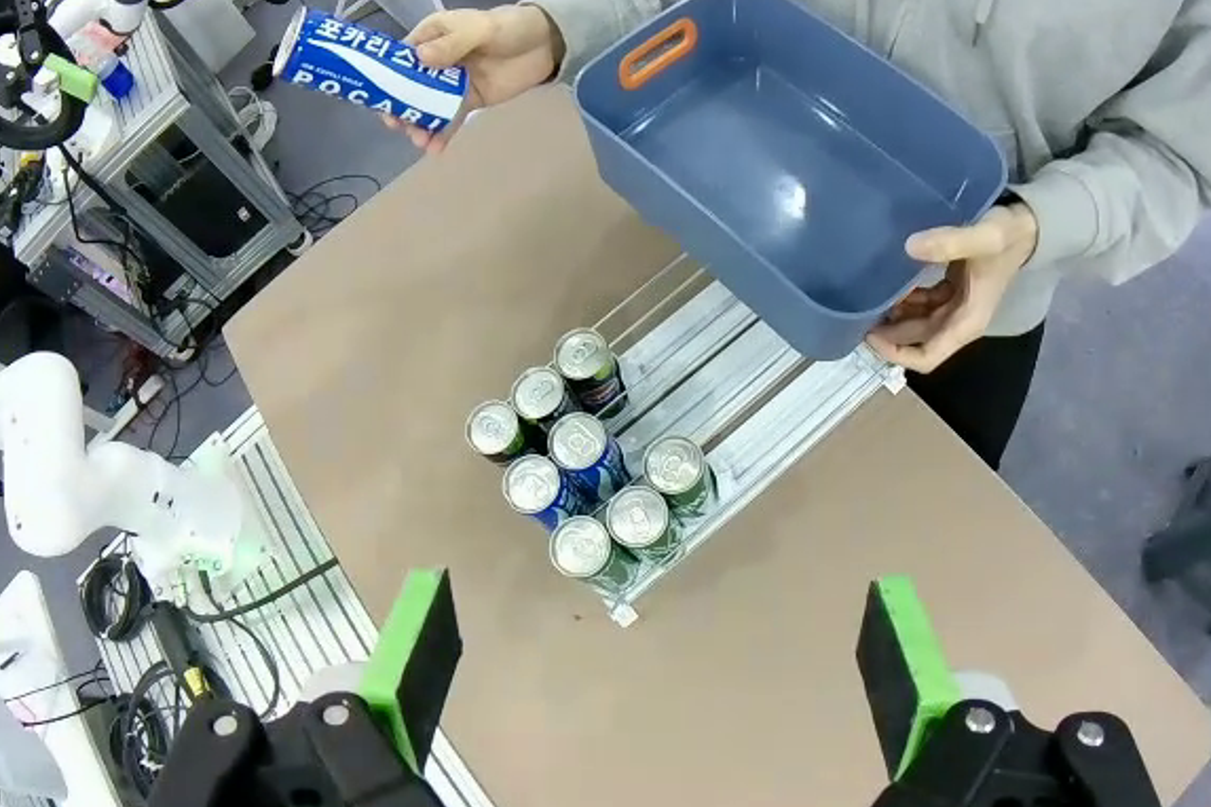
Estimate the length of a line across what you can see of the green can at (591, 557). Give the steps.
Physical size ≈ 4.6 cm
Opposite edges: (572, 578), (610, 539)
Size in the image = √((610 - 572)² + (578 - 539)²) = 54 px
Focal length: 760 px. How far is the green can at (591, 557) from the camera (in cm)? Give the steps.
Distance = focal length · physical size / size in the image = 760 · 4.6 / 54 = 64.7 cm
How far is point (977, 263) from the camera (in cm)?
44.0
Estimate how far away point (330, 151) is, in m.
2.27
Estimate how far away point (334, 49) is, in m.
0.44
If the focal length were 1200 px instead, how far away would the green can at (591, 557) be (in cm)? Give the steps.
Distance = focal length · physical size / size in the image = 1200 · 4.6 / 54 = 102.2 cm
